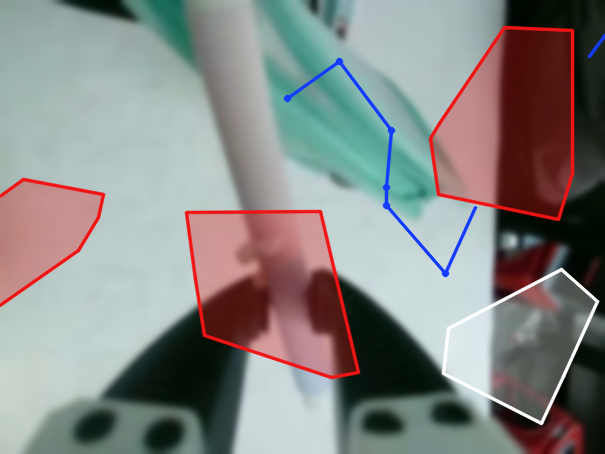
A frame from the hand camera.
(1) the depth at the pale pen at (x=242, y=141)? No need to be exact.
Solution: 11 cm.
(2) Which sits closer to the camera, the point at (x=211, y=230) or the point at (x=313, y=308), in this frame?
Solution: The point at (x=313, y=308).
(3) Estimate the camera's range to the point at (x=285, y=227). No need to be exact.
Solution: 12 cm.
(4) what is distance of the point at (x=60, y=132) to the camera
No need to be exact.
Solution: 25 cm.
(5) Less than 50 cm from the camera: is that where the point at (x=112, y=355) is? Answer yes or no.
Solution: Yes.
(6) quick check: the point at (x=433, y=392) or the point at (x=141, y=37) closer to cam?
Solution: The point at (x=433, y=392).
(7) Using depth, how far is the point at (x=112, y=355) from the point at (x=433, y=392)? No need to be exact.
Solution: 26 cm.
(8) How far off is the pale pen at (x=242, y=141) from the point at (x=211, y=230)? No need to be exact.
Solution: 21 cm.
